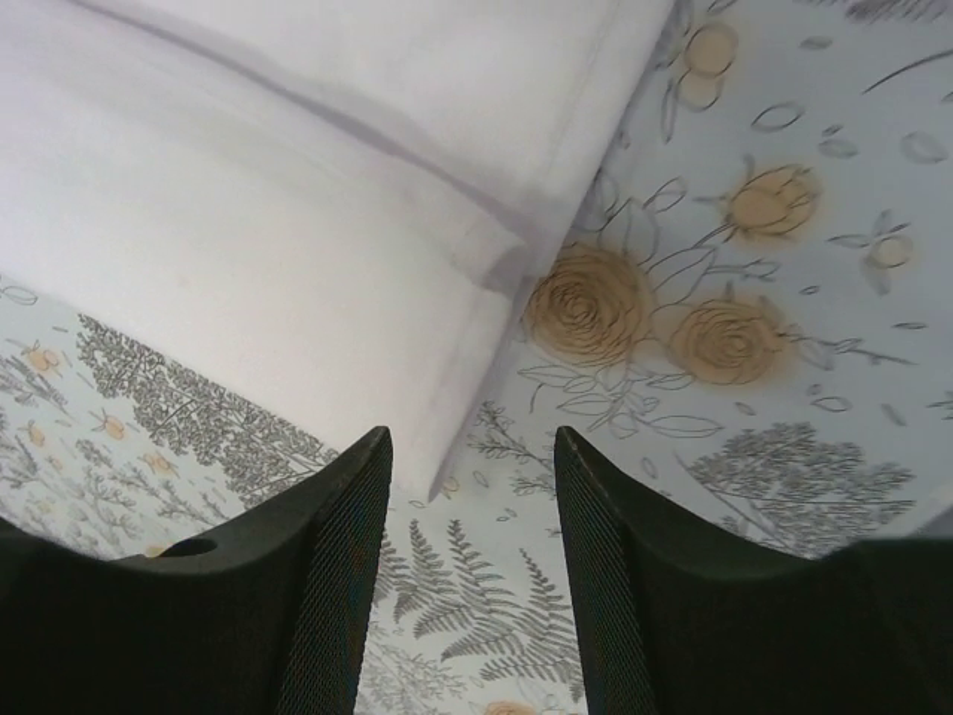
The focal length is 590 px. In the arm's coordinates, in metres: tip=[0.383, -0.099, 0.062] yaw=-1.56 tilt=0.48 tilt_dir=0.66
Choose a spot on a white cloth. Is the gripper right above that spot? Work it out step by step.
White cloth: pixel (508, 93)
Going straight down, the gripper lands at: (517, 358)
Error right in the picture ≈ -0.004 m
Error up in the picture ≈ 0.078 m
Picture right, in the arm's axes = (cos(yaw), sin(yaw)) = (cos(-1.56), sin(-1.56)) = (0.011, -1.000)
Picture up, in the arm's axes = (-sin(yaw), cos(yaw)) = (1.000, 0.011)
Move = error right · picture right + error up · picture up = -0.004 · (0.011, -1.000) + 0.078 · (1.000, 0.011) = (0.078, 0.005) m
New position = tip + move = (0.383, -0.099) + (0.078, 0.005) = (0.461, -0.094) m
Distance to move = √(0.078² + 0.005²) = 0.078 m
Lined up (within 0.02 m)? 0.078 ≥ 0.02, so no
